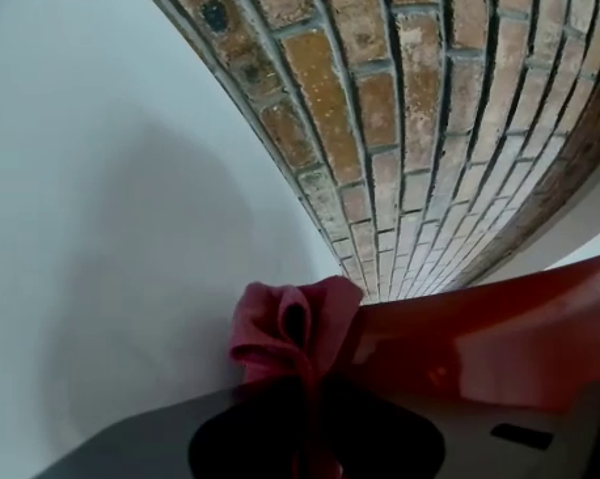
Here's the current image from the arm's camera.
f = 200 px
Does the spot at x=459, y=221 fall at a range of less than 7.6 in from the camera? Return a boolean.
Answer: False
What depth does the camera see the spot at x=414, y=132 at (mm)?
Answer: 251
